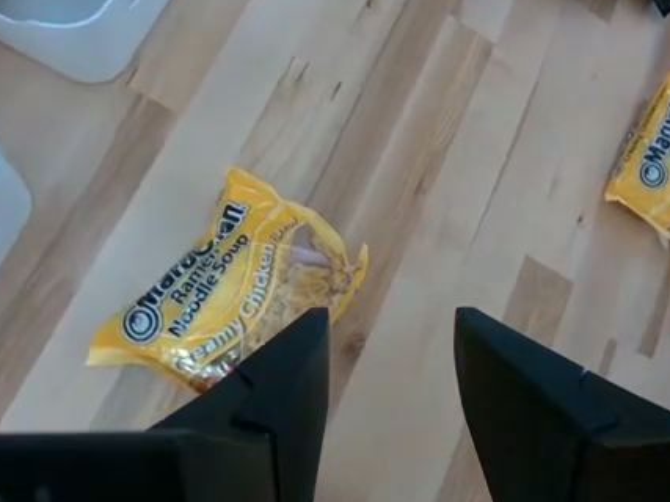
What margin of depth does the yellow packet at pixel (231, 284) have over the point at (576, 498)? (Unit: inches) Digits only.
9.2
